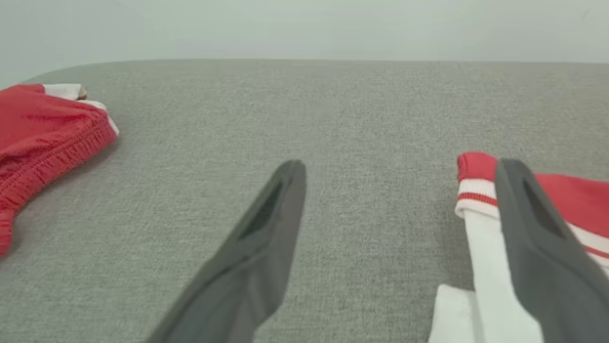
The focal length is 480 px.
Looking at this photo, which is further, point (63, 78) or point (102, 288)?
point (63, 78)

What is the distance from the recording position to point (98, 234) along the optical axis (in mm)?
264

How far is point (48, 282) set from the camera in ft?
0.792

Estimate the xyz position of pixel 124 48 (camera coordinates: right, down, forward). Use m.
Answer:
(-0.223, -0.155, 0.640)

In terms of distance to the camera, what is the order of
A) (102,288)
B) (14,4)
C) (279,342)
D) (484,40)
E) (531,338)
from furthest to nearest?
(14,4)
(484,40)
(102,288)
(279,342)
(531,338)

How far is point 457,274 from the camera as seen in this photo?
210 mm

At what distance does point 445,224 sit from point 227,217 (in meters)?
0.113

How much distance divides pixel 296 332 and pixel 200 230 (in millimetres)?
82

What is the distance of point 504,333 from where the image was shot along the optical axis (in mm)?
179

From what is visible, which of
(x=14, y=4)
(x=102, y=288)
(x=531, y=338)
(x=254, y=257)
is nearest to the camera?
(x=254, y=257)

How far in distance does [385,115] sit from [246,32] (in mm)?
333

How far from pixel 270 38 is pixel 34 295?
436 millimetres

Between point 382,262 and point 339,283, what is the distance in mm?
23

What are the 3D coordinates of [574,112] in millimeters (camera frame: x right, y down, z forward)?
(191, -42, 311)

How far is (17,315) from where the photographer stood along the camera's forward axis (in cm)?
22.9

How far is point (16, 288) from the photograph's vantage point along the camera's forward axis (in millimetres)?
242

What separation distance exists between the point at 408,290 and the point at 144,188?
0.165 m

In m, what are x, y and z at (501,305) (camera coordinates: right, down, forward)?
(0.081, 0.056, 0.187)

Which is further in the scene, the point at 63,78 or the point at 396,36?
the point at 396,36

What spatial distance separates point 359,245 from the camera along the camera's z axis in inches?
9.08

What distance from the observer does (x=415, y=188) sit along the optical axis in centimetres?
25.9

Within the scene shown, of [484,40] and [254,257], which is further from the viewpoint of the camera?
[484,40]

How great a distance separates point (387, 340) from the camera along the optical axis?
191 millimetres
